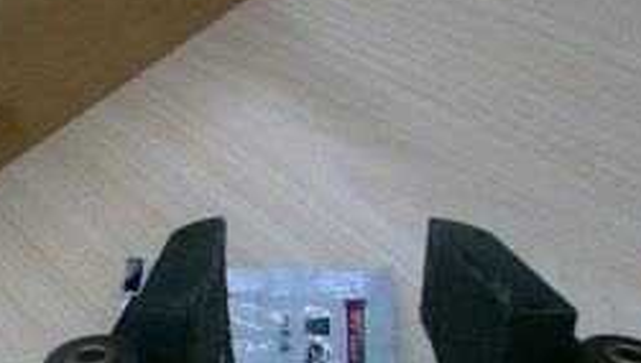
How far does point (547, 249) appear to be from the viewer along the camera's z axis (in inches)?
7.25

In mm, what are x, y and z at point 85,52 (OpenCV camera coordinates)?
(-91, -50, 213)

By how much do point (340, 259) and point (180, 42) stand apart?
131 mm

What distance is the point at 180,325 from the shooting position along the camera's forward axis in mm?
68

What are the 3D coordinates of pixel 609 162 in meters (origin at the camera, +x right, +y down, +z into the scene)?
(0.102, -0.006, 0.207)

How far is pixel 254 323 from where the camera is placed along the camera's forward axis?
162mm

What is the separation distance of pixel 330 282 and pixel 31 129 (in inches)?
5.18

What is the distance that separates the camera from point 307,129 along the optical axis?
218 millimetres

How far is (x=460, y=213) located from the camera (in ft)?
0.63

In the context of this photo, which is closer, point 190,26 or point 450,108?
point 450,108

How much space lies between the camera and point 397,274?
0.585 feet

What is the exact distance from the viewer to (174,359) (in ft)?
0.23

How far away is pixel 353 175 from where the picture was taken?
204 millimetres

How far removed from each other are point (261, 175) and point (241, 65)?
62mm

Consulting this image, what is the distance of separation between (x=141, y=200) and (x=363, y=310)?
3.54 inches

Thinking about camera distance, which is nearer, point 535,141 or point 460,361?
point 460,361

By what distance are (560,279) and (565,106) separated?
79mm

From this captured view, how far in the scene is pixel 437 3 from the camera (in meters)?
0.27

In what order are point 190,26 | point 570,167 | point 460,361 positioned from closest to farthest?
point 460,361, point 570,167, point 190,26

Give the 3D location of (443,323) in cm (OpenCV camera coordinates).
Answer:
(2.0, 2.4, 9.2)

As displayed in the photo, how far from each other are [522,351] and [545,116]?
167 mm

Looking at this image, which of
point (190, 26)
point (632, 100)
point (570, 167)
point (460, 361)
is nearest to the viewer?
point (460, 361)

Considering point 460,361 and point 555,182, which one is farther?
point 555,182
